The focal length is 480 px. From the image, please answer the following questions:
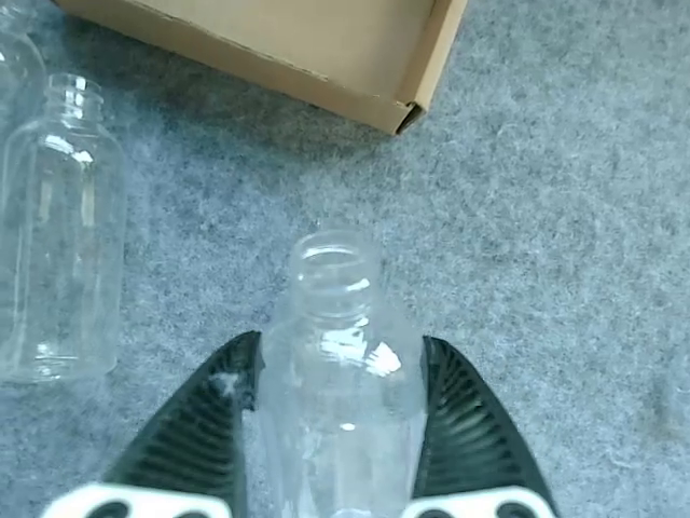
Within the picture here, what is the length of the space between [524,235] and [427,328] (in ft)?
0.200

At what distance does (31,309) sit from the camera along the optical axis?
0.650ft

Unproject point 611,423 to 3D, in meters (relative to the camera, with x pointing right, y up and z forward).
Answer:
(0.117, -0.076, 0.225)

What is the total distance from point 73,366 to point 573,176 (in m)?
0.231

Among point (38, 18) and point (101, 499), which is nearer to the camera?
point (101, 499)

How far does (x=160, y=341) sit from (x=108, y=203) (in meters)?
0.061

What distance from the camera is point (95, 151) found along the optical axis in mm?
200

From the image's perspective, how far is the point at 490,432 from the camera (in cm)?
8.9

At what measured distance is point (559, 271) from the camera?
0.222 meters

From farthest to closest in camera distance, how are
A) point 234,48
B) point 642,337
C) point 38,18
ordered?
point 642,337 → point 38,18 → point 234,48

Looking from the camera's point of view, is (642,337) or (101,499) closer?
(101,499)

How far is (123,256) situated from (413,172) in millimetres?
128

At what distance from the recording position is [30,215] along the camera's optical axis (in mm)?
198

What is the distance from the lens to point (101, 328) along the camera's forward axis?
201mm

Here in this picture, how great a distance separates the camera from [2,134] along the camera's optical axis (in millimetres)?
197

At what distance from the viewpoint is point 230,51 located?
178 millimetres

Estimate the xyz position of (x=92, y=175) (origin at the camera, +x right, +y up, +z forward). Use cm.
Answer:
(-10.9, 3.4, 20.0)

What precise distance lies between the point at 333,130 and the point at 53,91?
115 mm

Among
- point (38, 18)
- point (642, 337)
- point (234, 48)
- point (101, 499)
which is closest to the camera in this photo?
point (101, 499)

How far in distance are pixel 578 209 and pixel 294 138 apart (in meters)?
0.132

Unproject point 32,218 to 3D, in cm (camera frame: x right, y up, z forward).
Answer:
(-13.2, 1.7, 19.8)

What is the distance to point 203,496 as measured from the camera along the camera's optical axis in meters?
0.079
